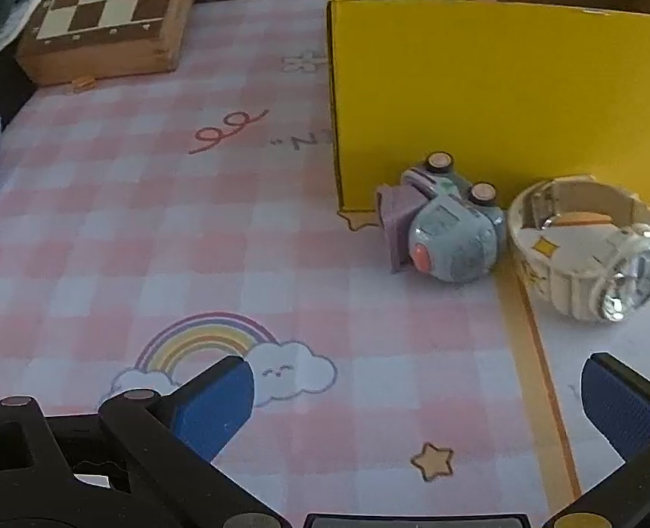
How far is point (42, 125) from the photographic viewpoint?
1.323ft

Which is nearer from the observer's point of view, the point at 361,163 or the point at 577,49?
the point at 577,49

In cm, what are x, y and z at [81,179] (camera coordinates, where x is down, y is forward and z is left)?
(-5.2, 34.6, 16.3)

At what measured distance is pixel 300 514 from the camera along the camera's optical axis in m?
0.19

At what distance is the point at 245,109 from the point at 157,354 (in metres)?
0.20

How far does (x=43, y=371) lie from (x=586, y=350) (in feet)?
0.83

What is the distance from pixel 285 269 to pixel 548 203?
139 mm

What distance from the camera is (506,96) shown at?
0.794 feet

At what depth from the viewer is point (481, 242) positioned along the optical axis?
0.24 metres

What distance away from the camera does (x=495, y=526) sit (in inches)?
2.37

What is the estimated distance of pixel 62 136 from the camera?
1.269 ft

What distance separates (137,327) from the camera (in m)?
0.26

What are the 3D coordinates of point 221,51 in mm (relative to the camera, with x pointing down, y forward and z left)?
(-180, 457, 94)

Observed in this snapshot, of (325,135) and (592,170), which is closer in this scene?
(592,170)

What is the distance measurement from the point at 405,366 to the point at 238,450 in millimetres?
78

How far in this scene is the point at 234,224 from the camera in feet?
1.00

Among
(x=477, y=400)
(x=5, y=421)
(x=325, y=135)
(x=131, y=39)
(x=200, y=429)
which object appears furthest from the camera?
(x=131, y=39)

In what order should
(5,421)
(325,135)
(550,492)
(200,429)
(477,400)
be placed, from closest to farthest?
(5,421)
(200,429)
(550,492)
(477,400)
(325,135)

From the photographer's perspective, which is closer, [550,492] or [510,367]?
[550,492]

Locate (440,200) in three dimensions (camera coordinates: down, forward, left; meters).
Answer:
(-0.028, 0.246, -0.051)

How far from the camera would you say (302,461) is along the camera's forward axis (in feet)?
0.69

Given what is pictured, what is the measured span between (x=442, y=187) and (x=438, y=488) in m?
0.13

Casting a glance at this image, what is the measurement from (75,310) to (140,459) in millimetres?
216
